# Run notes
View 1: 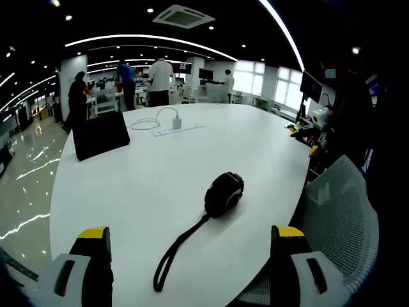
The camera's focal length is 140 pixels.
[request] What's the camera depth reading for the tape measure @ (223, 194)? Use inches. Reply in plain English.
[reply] The estimated depth of the tape measure @ (223, 194) from the camera is 9.4 inches.
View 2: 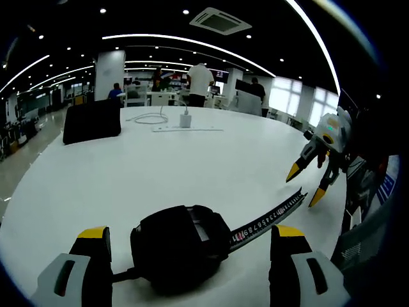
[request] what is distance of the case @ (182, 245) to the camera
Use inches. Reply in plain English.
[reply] The image puts the case @ (182, 245) at a depth of 2.8 inches.
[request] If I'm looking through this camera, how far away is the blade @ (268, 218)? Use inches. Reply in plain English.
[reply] Along the camera's viewing axis, the blade @ (268, 218) is 6.9 inches out.
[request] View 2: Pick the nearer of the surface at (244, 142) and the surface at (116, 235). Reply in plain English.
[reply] Of the surface at (244, 142) and the surface at (116, 235), the camera is closer to the surface at (116, 235).
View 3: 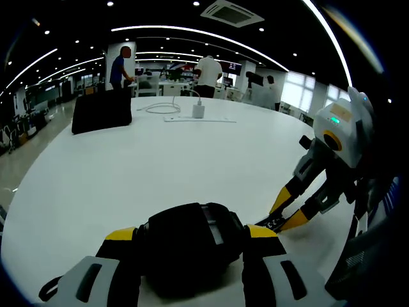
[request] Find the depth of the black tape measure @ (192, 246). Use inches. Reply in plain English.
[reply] The distance between the lens and the black tape measure @ (192, 246) is 2.5 inches.
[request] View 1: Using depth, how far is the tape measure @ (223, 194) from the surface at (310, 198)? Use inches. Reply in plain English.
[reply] The straight-line distance between the tape measure @ (223, 194) and the surface at (310, 198) is 13.1 inches.
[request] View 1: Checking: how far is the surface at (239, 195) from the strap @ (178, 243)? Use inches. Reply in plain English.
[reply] The 3D distance between the surface at (239, 195) and the strap @ (178, 243) comes to 6.2 inches.
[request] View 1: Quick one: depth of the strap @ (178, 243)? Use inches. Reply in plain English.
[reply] The strap @ (178, 243) has a depth from the camera of 8.4 inches.
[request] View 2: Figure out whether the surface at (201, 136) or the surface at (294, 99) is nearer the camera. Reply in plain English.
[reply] Between the surface at (294, 99) and the surface at (201, 136), the one closer to the camera is the surface at (201, 136).
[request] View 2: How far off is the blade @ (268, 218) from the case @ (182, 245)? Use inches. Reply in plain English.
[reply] The vector from the case @ (182, 245) to the blade @ (268, 218) has a length of 6.4 inches.
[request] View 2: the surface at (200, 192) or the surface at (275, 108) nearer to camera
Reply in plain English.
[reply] Between the surface at (200, 192) and the surface at (275, 108), the one more in the foreground is the surface at (200, 192).
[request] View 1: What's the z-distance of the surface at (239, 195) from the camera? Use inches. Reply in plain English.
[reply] The surface at (239, 195) sits 10.9 inches from the camera.
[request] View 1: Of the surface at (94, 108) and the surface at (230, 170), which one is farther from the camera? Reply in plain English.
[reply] Of the surface at (230, 170) and the surface at (94, 108), the more distant from the viewpoint is the surface at (94, 108).
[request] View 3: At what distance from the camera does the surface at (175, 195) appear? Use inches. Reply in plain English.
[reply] The image puts the surface at (175, 195) at a depth of 7.7 inches.
